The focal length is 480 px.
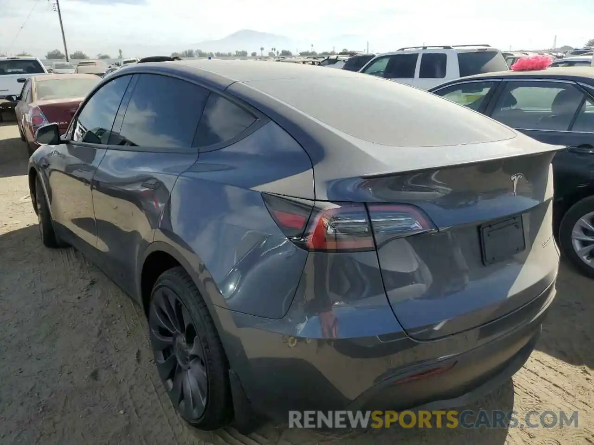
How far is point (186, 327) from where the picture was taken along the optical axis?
2.22m

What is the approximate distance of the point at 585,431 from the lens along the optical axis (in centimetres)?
231

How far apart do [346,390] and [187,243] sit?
2.96 feet

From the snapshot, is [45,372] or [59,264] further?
[59,264]

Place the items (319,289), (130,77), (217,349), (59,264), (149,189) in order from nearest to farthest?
(319,289)
(217,349)
(149,189)
(130,77)
(59,264)

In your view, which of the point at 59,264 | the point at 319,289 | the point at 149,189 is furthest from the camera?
the point at 59,264

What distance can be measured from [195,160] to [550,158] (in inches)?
63.6

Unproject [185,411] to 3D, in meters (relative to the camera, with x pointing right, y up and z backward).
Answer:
(-0.54, -0.91, -2.29)

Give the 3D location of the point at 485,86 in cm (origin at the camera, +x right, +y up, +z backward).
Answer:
(185, 134, -470)

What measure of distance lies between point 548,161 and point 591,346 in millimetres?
1491

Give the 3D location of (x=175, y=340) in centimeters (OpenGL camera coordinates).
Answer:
(-60, -59, -238)

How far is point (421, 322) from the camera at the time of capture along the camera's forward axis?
66.1 inches

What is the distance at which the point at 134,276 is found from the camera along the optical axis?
2680 millimetres

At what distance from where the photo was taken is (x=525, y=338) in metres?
2.05

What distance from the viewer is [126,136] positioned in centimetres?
286

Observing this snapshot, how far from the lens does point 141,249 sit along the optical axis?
2512mm

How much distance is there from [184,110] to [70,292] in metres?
2.09

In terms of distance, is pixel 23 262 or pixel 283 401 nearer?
pixel 283 401

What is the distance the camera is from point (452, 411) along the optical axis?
2408 mm

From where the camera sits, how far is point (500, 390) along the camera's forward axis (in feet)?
8.43

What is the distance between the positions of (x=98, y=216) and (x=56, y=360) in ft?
3.00

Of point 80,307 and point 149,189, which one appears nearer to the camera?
point 149,189

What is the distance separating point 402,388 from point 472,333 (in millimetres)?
340
